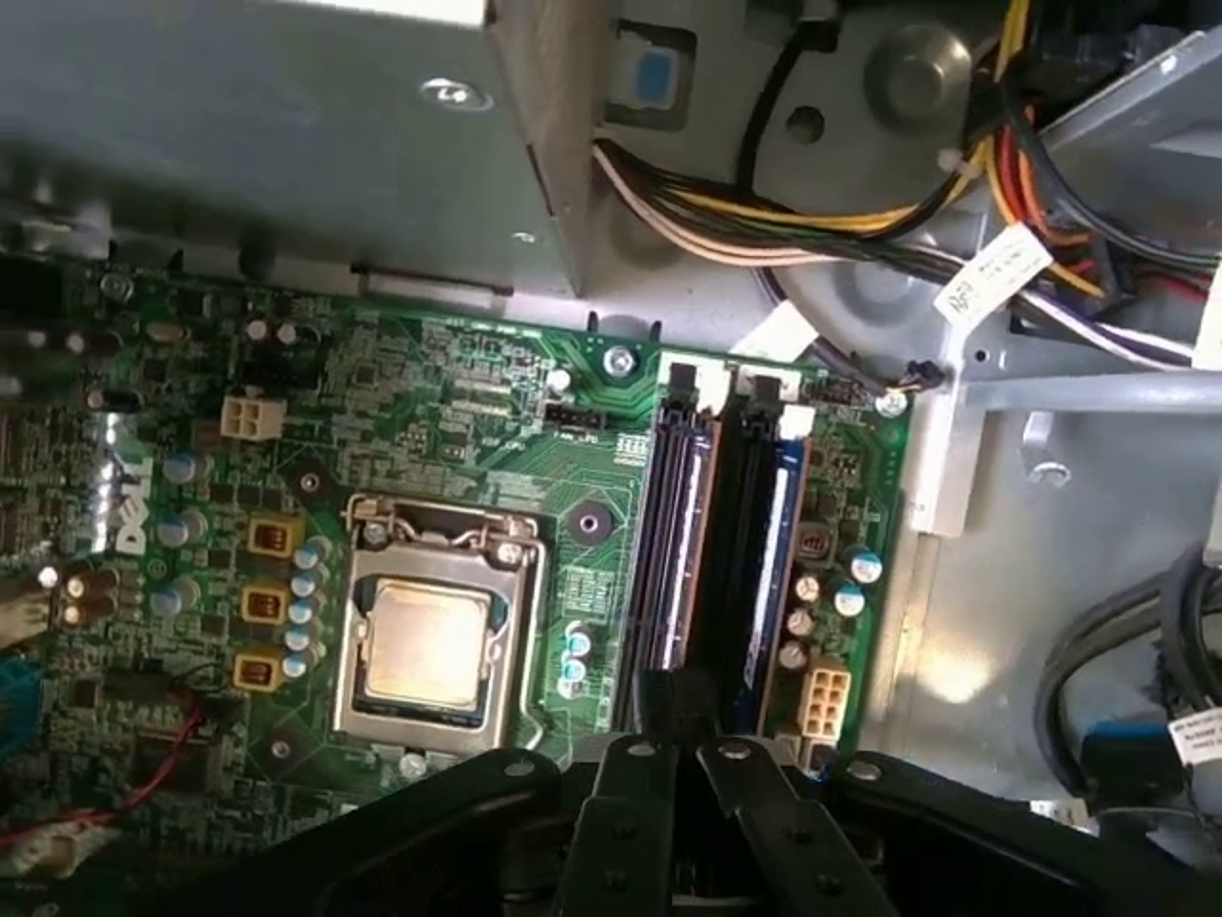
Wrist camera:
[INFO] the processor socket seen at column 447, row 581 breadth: 5 centimetres.
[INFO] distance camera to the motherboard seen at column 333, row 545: 20 centimetres.
